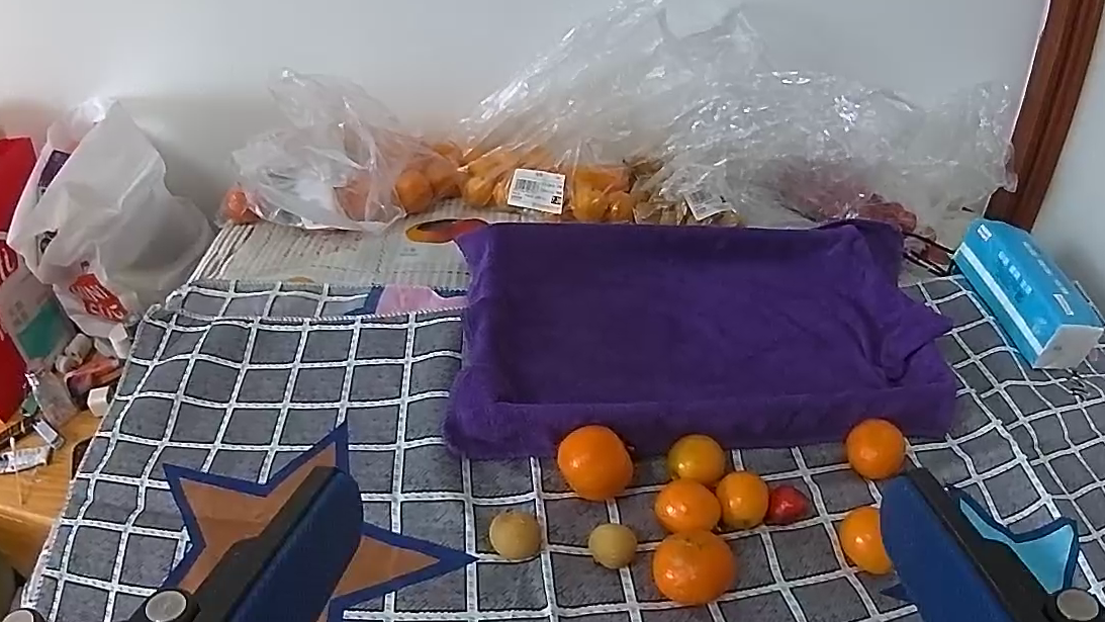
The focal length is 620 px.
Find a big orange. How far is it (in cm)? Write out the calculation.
Position in the image: (591, 457)
Opposite edges: (578, 429), (612, 496)
Apparent span = √((612 - 578)² + (496 - 429)²) = 75 px
Real span ≈ 4.2 cm
Distance from the camera = focal length · real span / apparent span = 620 · 4.2 / 75 = 34.7 cm
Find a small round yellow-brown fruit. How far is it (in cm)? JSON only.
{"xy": [614, 544], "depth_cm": 30.5}
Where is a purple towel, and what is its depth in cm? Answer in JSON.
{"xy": [659, 334], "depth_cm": 46.5}
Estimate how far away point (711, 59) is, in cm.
59.1
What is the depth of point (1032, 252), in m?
0.513
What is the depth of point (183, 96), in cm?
55.7
